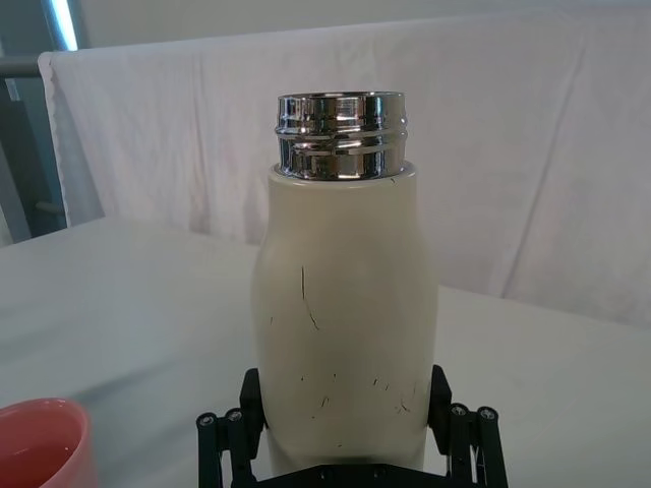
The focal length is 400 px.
closer to viewer the spot at pixel [27, 380] vs the spot at pixel [626, 437]: the spot at pixel [626, 437]
the spot at pixel [626, 437] / the spot at pixel [105, 210] distance: 97.0 cm
the spot at pixel [100, 402] distance to camera: 31.8 cm
real distance the spot at pixel [328, 157] to the spot at pixel [100, 402]: 31.2 cm
